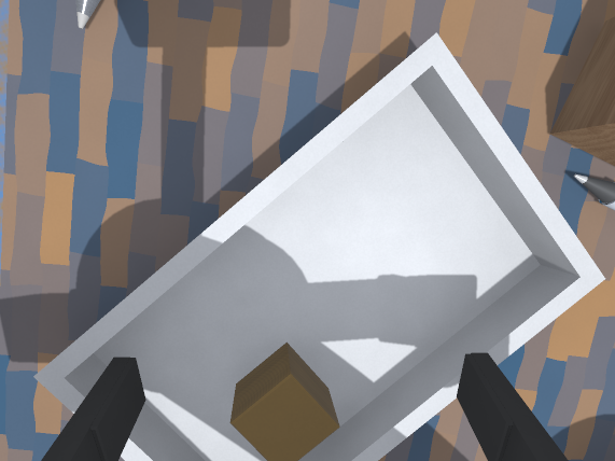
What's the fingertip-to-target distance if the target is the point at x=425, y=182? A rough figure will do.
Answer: roughly 0.09 meters
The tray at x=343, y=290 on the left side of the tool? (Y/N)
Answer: N
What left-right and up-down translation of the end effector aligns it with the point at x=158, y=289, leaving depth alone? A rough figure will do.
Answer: 0.05 meters left, 0.03 meters up
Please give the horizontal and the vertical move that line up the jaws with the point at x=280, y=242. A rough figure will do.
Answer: 0.01 meters left, 0.04 meters up
